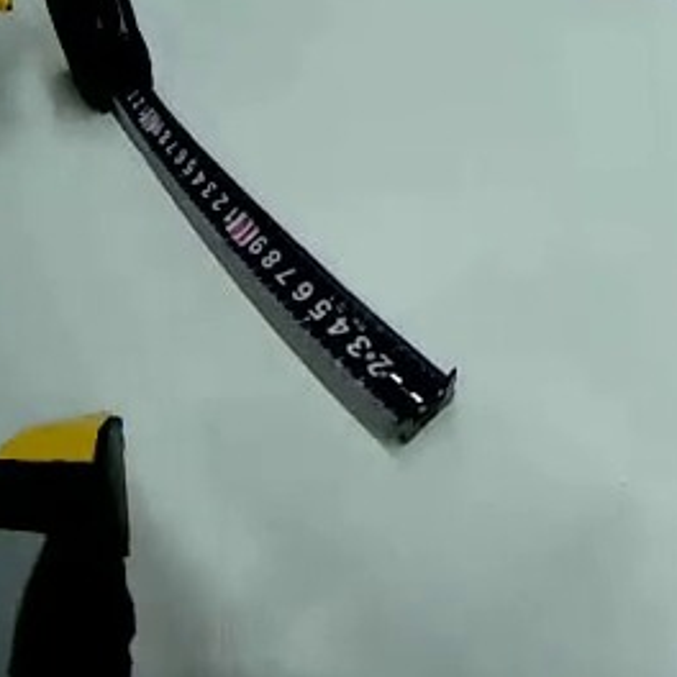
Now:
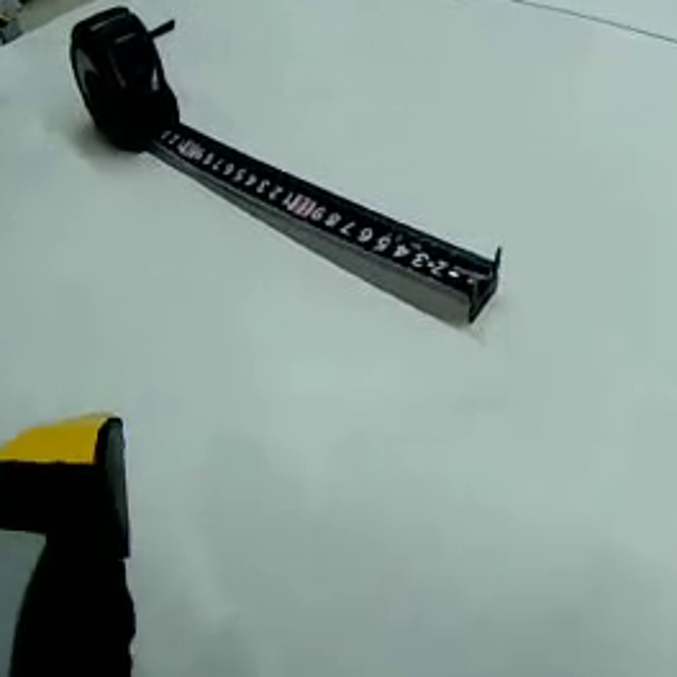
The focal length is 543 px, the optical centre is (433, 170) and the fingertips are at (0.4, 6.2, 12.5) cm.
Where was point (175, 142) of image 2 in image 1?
[139, 107]
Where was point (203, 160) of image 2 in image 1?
[159, 138]
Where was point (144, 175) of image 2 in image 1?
[103, 142]
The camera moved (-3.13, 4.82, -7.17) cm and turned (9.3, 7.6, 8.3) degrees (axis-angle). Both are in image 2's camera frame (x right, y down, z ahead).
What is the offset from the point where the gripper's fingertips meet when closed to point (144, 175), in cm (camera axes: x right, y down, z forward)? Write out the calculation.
In image 1: (103, 142)
Lens distortion: too large to triangulate
Depth by eye ≈ 29.9 cm
Right of the camera ≈ -17.6 cm
Down from the camera ≈ 0.3 cm
From the fingertips = (right, down, depth) - fingertips = (-17.6, 0.3, 29.9) - (0.4, 6.2, 12.5) = (-18.0, -5.9, 17.4) cm
Would closing now pinch that exact spot? no
